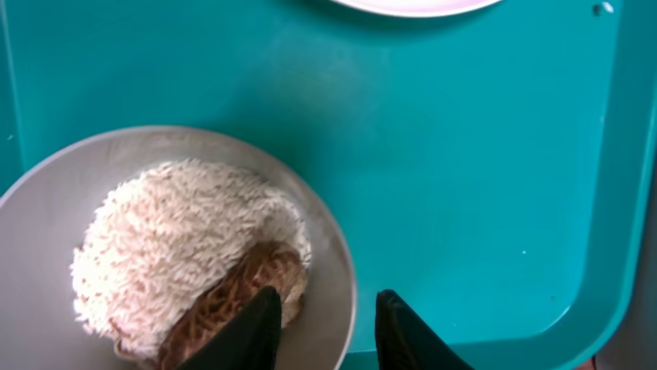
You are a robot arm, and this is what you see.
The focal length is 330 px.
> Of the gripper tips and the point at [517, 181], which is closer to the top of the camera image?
The point at [517, 181]
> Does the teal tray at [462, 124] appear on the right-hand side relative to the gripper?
Yes
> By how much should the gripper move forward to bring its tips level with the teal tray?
8.9 centimeters
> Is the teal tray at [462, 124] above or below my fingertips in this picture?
Above
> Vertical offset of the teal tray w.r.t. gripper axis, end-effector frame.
2.7 centimeters up
